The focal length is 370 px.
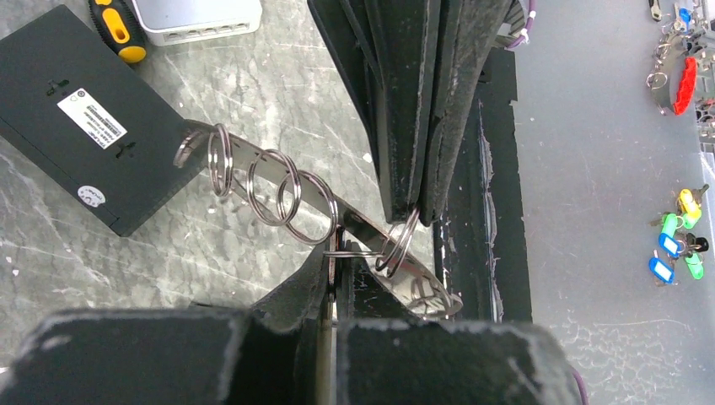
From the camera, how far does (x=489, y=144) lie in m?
0.434

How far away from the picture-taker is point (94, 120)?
278 millimetres

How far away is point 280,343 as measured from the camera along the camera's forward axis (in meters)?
0.042

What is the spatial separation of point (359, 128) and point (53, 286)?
0.971 ft

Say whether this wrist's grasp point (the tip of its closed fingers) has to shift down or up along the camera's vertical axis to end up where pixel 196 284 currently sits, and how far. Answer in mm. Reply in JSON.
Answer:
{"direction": "down", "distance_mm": 51}

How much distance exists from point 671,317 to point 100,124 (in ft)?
2.387

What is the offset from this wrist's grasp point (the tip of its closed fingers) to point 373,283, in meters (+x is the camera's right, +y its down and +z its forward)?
(0.010, 0.004, -0.052)

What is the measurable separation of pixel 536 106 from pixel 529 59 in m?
0.064

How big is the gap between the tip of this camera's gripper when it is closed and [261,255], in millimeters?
204

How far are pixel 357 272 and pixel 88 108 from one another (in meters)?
0.285

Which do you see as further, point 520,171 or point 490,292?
point 520,171

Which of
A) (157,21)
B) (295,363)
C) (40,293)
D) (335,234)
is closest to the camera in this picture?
(295,363)

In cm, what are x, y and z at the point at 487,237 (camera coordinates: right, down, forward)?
(15.1, 3.8, 41.9)

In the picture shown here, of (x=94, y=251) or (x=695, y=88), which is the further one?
(x=695, y=88)

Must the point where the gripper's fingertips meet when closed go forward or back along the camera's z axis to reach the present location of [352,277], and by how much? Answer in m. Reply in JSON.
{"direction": "back", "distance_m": 0.047}

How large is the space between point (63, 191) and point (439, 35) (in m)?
0.331

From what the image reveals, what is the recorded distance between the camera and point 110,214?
0.275 m

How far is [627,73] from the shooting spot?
54.4 cm

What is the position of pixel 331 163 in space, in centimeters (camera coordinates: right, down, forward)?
(-2.5, -4.2, 36.7)

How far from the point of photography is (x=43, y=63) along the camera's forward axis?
0.271 m

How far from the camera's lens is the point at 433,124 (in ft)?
0.265

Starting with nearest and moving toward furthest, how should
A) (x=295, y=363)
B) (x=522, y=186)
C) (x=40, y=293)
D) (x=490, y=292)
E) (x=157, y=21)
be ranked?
(x=295, y=363) < (x=40, y=293) < (x=157, y=21) < (x=490, y=292) < (x=522, y=186)

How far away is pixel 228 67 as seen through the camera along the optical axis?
0.342 m

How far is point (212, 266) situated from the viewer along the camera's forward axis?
318 millimetres

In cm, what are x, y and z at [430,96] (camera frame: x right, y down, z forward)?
(1.6, -2.3, 7.8)

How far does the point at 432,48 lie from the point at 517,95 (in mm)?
445

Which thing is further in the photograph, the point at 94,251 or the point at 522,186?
the point at 522,186
